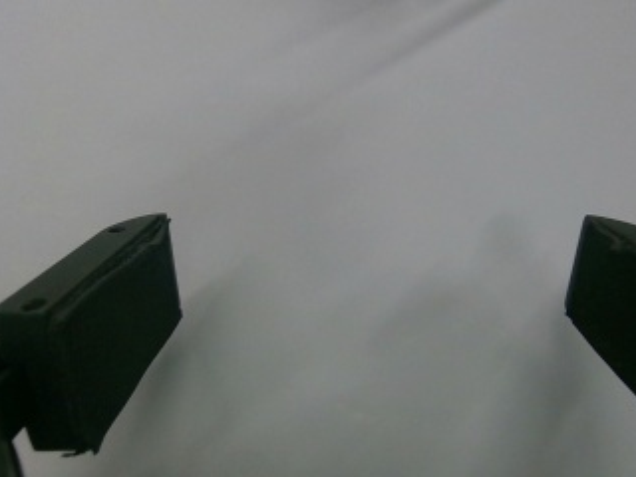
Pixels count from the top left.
Would you say pixel x=187, y=386 is behind pixel x=350, y=32, depth-wise, from the camera's view? Return a boolean.
False

So how far away from us is pixel x=213, y=223 in this picture? Tell me briefly.
Close to 12.2cm.

Which is farther away in this picture, pixel x=58, y=42 or pixel x=247, y=307? Answer in a sentence.
Pixel x=58, y=42 is more distant.

